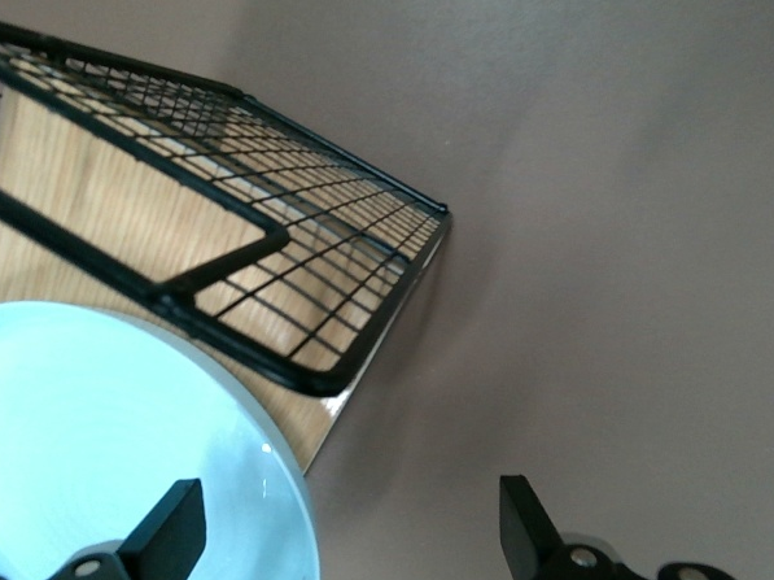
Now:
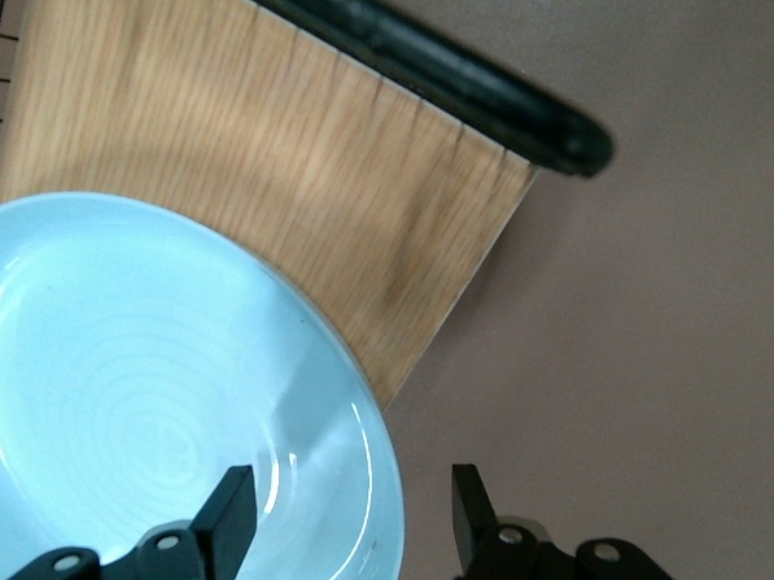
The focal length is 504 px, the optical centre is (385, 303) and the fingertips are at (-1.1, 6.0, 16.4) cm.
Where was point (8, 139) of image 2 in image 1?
out of view
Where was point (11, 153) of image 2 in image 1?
out of view
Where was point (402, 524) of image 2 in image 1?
[318, 563]
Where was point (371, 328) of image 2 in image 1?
[290, 403]
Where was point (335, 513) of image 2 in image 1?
[270, 553]
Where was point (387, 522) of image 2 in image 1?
[310, 561]
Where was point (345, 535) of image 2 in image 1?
[278, 571]
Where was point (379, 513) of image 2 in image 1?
[303, 555]
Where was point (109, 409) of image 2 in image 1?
[74, 468]
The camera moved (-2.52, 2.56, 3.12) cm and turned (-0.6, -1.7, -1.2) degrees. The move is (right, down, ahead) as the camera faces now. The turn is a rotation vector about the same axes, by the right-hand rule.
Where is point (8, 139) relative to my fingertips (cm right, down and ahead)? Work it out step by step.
In image 1: out of view, so can't triangulate
Depth ~ 16.0 cm
Right of the camera ~ -12.1 cm
Down from the camera ~ -5.3 cm
From the fingertips = (right, down, depth) - fingertips = (-12.1, -5.3, 16.0) - (-1.1, 6.0, 16.4) = (-11.0, -11.3, -0.4) cm
Would the fingertips close on that exact spot? no
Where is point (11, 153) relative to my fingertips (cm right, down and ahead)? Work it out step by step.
In image 1: out of view, so can't triangulate
Depth ~ 16.1 cm
Right of the camera ~ -12.1 cm
Down from the camera ~ -4.8 cm
From the fingertips = (right, down, depth) - fingertips = (-12.1, -4.8, 16.1) - (-1.1, 6.0, 16.4) = (-11.0, -10.8, -0.3) cm
Would the fingertips close on that exact spot? no
